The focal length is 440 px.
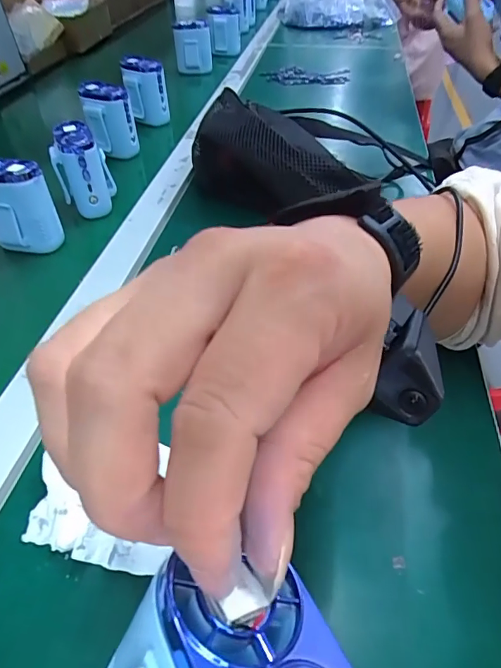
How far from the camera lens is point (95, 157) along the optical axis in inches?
18.15

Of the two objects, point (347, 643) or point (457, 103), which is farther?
point (457, 103)

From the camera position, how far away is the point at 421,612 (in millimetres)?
216

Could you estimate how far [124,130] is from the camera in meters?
0.577

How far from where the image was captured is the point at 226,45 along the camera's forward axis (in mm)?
983

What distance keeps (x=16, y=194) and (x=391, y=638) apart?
1.433 feet

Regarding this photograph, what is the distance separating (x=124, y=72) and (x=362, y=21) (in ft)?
2.498

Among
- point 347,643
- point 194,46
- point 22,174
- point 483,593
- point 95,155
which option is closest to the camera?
point 347,643

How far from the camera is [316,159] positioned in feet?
1.350

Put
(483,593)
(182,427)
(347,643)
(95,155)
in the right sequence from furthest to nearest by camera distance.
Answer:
(95,155)
(483,593)
(347,643)
(182,427)

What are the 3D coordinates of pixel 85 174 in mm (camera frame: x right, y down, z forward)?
(-174, -168, 458)

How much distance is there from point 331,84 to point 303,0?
443mm

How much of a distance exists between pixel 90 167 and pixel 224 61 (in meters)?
0.700

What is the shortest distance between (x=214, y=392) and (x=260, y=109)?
0.507 metres

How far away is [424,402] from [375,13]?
1327 millimetres

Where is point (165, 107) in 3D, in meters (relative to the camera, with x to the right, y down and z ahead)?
(-0.131, -0.350, 0.672)

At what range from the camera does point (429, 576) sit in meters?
0.230

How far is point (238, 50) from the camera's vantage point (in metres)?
1.027

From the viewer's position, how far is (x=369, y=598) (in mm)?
217

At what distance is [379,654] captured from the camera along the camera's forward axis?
20.3cm

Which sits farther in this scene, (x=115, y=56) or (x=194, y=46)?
(x=115, y=56)

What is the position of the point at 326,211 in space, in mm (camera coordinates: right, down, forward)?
(31, -50, 177)

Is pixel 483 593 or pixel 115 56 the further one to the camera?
pixel 115 56
